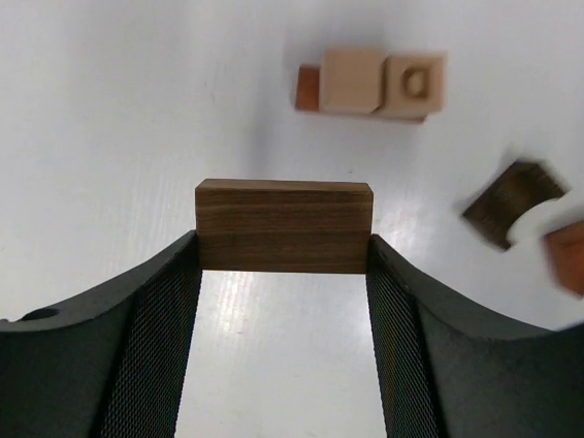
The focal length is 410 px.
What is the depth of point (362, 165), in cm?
29.0
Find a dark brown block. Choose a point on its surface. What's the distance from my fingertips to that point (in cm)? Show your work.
Where the fingertips would meet: pixel (284, 240), depth ≈ 14.9 cm
Dark brown block: pixel (257, 225), depth ≈ 13.8 cm
Ahead = object depth − fingertip depth = 13.8 − 14.9 = -1.1 cm
Right of the fingertips ≈ -0.9 cm
Down from the fingertips ≈ -0.6 cm
Distance = √(ahead² + right² + down²) = √((-1.1)² + (-0.9)² + (-0.6)²) = 1.5 cm
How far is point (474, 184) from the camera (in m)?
0.294
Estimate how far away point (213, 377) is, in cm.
30.5
